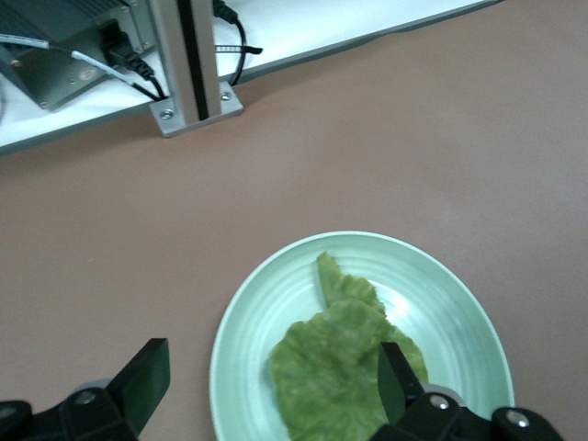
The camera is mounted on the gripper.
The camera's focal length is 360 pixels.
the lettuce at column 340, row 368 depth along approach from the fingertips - 7 centimeters
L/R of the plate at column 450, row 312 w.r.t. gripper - right
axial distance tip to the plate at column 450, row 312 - 10 centimeters
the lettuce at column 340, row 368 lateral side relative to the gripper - right
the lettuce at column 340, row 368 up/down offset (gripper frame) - down: 4 centimeters
